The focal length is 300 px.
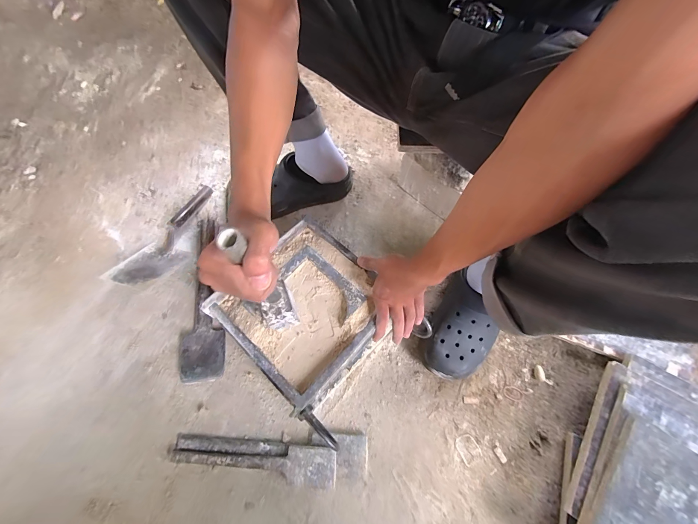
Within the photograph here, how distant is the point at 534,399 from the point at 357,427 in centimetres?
32.4

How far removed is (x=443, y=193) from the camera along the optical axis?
2.007 ft

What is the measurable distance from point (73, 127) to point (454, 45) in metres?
1.047

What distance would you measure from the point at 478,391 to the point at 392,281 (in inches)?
11.99

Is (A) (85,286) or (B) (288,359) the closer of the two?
(B) (288,359)

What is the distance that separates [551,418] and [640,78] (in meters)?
0.568

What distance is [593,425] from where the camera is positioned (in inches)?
18.56

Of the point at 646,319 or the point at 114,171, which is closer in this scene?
the point at 646,319

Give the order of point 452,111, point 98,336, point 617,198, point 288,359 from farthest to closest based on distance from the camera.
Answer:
point 98,336 > point 288,359 > point 452,111 > point 617,198

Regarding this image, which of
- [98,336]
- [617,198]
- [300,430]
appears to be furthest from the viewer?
[98,336]

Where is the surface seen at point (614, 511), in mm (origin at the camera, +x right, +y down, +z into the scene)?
(360, 338, 404)

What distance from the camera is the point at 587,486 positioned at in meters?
0.436

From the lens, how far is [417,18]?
37.7 cm

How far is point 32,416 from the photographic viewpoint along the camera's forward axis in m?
0.527

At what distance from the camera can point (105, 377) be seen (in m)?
0.557

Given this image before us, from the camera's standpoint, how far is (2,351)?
563 mm

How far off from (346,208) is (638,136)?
1.854ft

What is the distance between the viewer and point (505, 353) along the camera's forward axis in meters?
0.571

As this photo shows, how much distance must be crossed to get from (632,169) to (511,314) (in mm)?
243

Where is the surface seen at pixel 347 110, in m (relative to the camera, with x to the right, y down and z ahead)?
(-0.004, -0.416, 0.821)

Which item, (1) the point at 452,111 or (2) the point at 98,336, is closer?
(1) the point at 452,111

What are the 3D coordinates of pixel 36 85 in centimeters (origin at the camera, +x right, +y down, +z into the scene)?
(-98.7, -55.7, 94.1)

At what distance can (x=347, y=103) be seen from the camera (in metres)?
0.831
